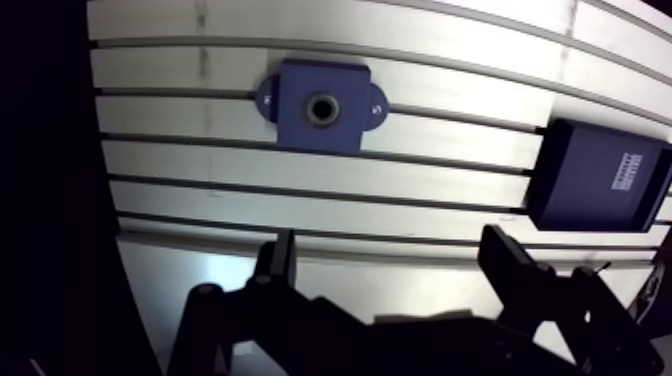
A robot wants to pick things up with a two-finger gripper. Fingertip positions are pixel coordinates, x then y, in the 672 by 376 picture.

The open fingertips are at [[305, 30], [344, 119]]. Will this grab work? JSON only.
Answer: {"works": false, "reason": "finger_hits_object"}

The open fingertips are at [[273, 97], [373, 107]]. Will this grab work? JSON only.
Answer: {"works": true}

